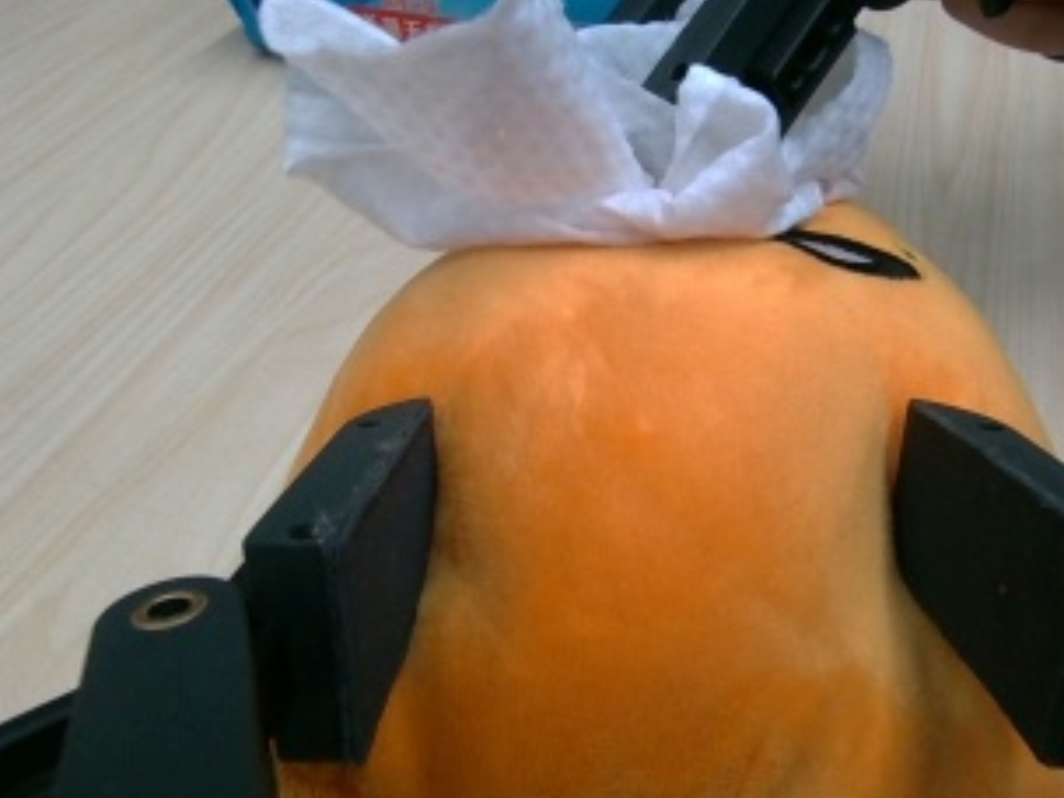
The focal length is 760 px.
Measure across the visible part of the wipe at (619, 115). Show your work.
True span ~ 9.2 cm
Endpoints: (288, 115), (876, 115)
Apparent span = 876 - 288 = 588 px
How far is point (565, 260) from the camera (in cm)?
9.6
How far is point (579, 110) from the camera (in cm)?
10.0
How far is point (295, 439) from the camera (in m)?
0.203
